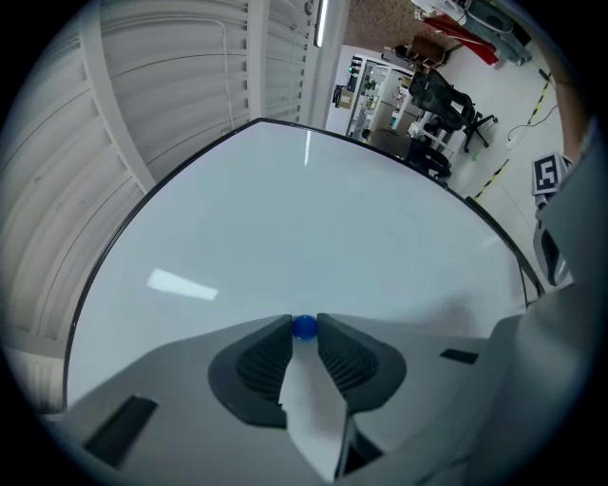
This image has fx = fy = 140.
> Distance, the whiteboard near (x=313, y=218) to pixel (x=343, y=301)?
Around 10.7 cm, point to point.
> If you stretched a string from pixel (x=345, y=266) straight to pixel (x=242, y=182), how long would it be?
About 19.7 cm, straight-line.
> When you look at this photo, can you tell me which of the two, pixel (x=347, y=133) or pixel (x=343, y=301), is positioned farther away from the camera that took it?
The farther one is pixel (x=347, y=133).
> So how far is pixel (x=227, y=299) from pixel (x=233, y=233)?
It's about 7.8 cm.
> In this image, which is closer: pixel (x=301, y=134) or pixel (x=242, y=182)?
The nearer one is pixel (x=242, y=182).
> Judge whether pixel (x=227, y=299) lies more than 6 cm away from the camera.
yes
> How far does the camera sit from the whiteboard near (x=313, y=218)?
Looks like 18.6 cm.
